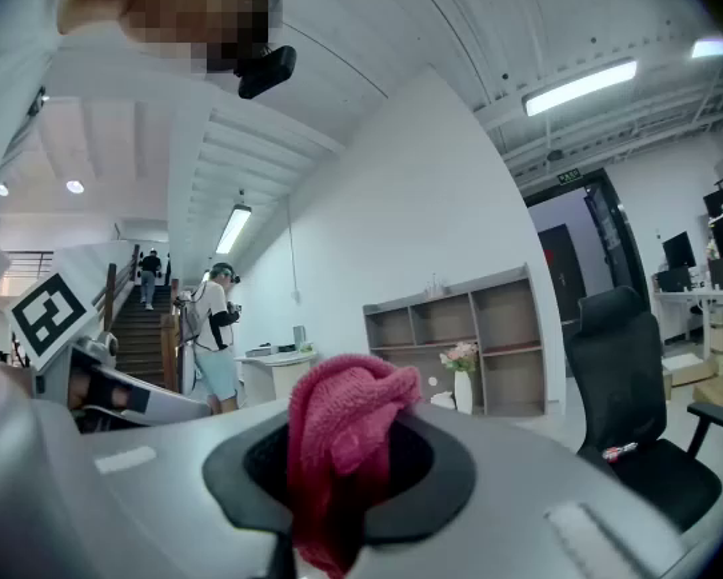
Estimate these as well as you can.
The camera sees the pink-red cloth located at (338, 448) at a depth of 0.07 m.
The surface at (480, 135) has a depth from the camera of 0.88 m.
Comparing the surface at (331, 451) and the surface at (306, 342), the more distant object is the surface at (306, 342).
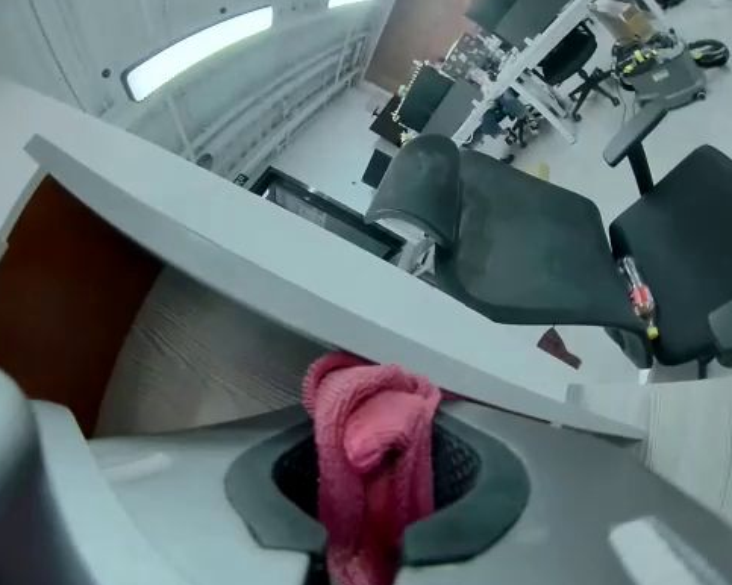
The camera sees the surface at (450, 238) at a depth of 0.35 m.
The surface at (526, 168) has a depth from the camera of 1.80 m.
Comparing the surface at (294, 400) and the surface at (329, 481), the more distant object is the surface at (294, 400).
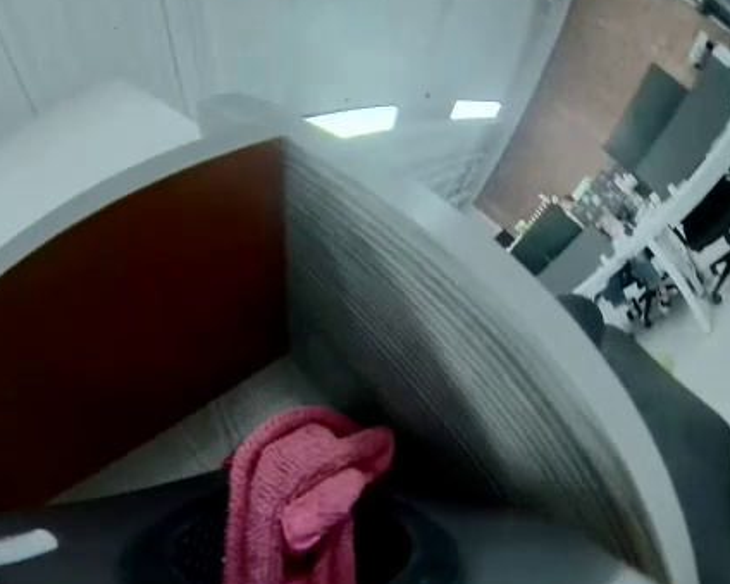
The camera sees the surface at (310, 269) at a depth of 0.08 m.
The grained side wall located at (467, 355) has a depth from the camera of 0.05 m.
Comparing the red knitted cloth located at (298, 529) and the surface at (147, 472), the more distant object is the surface at (147, 472).
